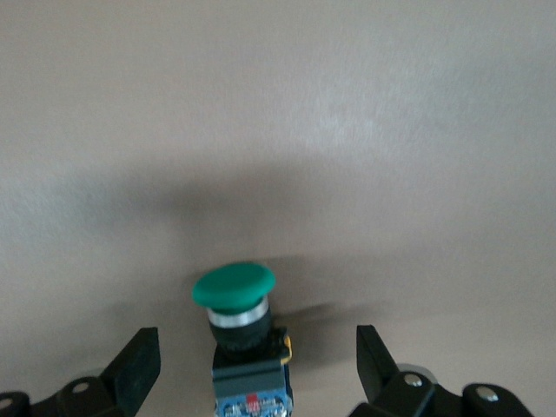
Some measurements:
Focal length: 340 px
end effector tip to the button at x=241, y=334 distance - 1 cm
